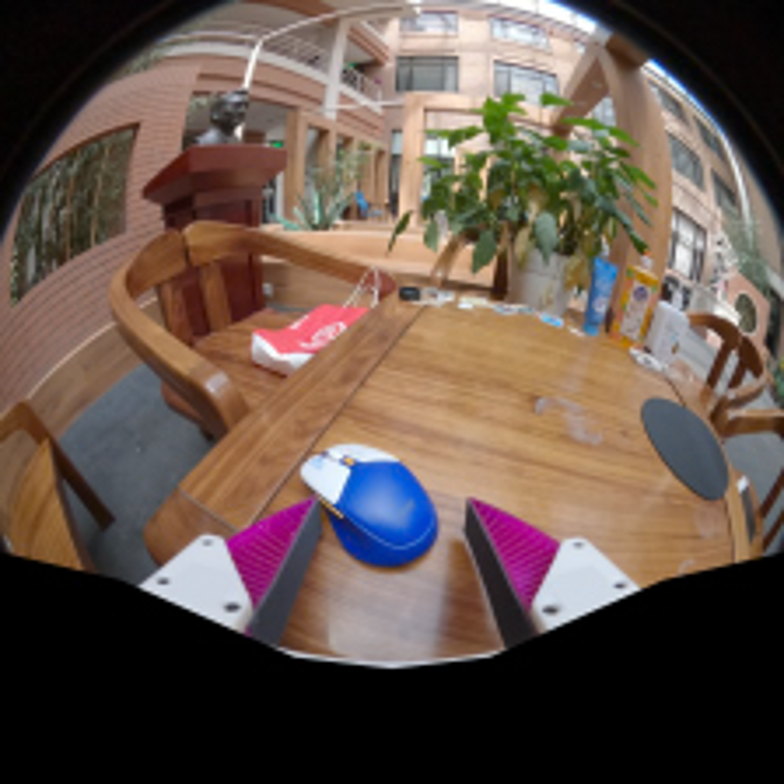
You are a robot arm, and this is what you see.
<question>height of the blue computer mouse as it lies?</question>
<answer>Around 3.4 cm</answer>
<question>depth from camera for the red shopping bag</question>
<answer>Around 60.1 cm</answer>
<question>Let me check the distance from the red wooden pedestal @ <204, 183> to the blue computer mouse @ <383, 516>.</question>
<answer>Around 149.2 cm</answer>
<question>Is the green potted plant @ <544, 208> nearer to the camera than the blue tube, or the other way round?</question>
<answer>The blue tube</answer>
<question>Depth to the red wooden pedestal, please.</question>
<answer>Around 91.0 cm</answer>
